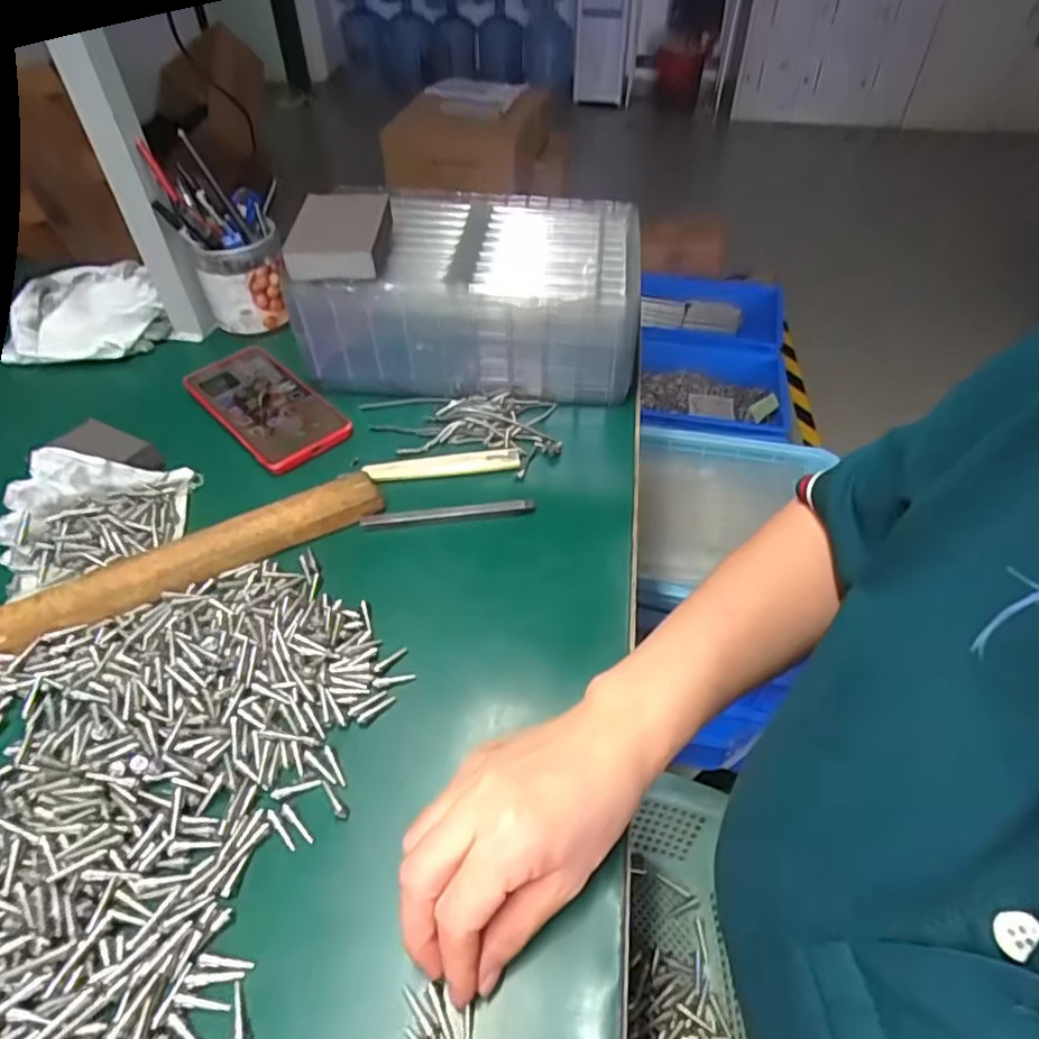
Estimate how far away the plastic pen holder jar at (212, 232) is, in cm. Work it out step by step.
Edges: (177, 133), (283, 327)
Actual size ≈ 20.5 cm
Size in pixels = sqrt((283 - 177)^2 + (327 - 133)^2) = 221 px
Focal length ≈ 650 px
Distance = focal length * actual size / size in pixels = 650 * 20.5 / 221 = 60.3 cm
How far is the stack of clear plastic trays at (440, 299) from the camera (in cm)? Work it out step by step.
Edges: (284, 286), (640, 304)
Actual size ≈ 32.1 cm
Size in pixels = sqrt((640 - 284)^2 + (304 - 286)^2) = 356 px
Distance = focal length * actual size / size in pixels = 650 * 32.1 / 356 = 58.6 cm
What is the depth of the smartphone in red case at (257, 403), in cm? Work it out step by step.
Edges: (222, 359), (320, 455)
Actual size ≈ 11.8 cm
Size in pixels = sqrt((320 - 222)^2 + (455 - 359)^2) = 137 px
Distance = focal length * actual size / size in pixels = 650 * 11.8 / 137 = 56.0 cm
